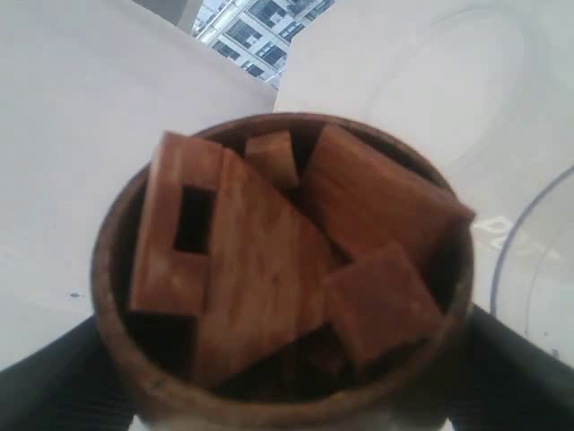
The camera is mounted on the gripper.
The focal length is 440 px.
Input: What's the distance to pixel (64, 171) from the camera position? Answer in a sentence.
Output: Pixel (64, 171) has a depth from the camera of 519 millimetres.
Input: What's the distance to pixel (155, 112) from the camera position? Answer in a sentence.
Output: Pixel (155, 112) has a depth from the camera of 596 millimetres.
Input: What's the distance to pixel (13, 162) from the camera position? Answer in a sentence.
Output: Pixel (13, 162) has a depth from the camera of 492 millimetres.
